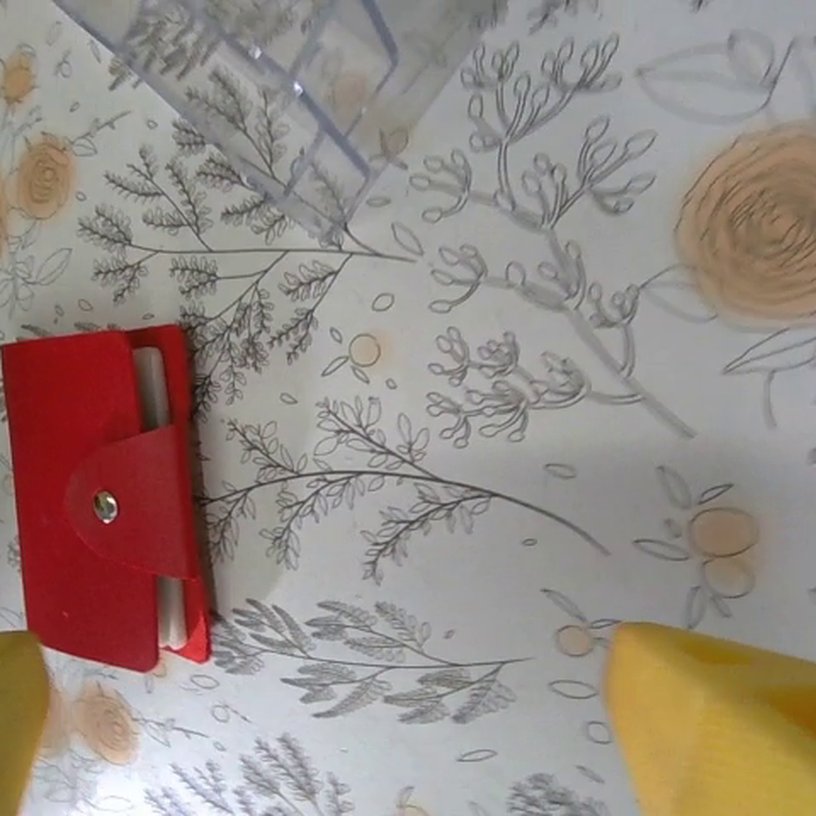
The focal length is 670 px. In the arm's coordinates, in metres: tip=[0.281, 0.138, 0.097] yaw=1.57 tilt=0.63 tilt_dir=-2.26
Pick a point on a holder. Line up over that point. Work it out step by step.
Holder: pixel (96, 485)
Where the gripper would land: (491, 530)
Offset right in the picture ~ -0.117 m
Offset up in the picture ~ 0.007 m
Picture right, in the arm's axes = (cos(yaw), sin(yaw)) = (cos(1.57), sin(1.57)) = (0.001, 1.000)
Picture up, in the arm's axes = (-sin(yaw), cos(yaw)) = (-1.000, 0.001)
Move = offset right * picture right + offset up * picture up = -0.117 * (0.001, 1.000) + 0.007 * (-1.000, 0.001) = (-0.007, -0.117) m
Target = tip + move = (0.281, 0.138) + (-0.007, -0.117) = (0.274, 0.021) m
Distance to move = sqrt((-0.007)**2 + (-0.117)**2) = 0.117 m
Lined up before moving (within 0.02 m)? 0.117 >= 0.02, so no
